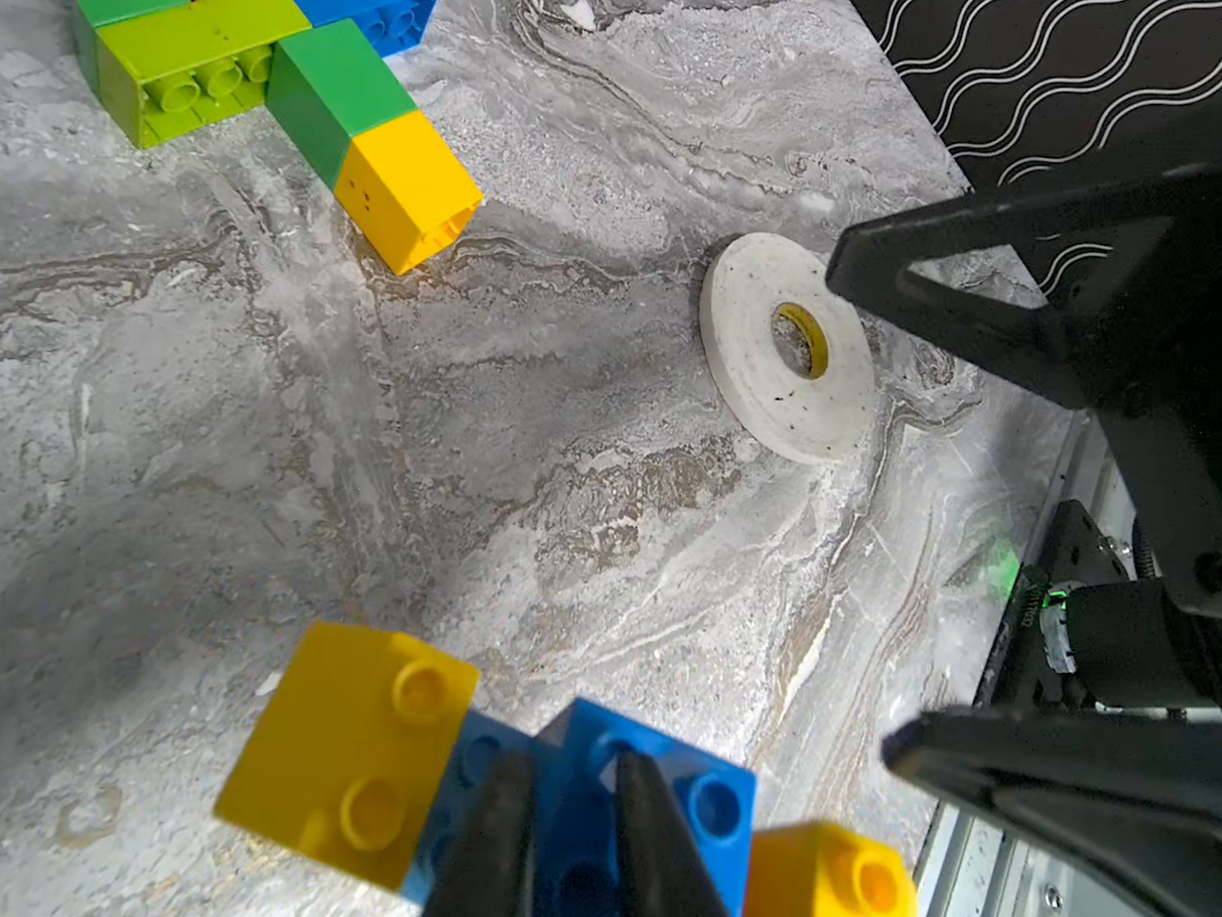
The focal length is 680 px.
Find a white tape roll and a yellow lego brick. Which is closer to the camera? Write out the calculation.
White tape roll: at (808, 413), depth ≈ 34.4 cm
Yellow lego brick: at (330, 787), depth ≈ 9.8 cm
Depths: 9.8 < 34.4
Closer: yellow lego brick
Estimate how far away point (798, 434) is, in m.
0.336
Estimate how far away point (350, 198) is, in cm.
25.1
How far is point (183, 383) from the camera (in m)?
0.210
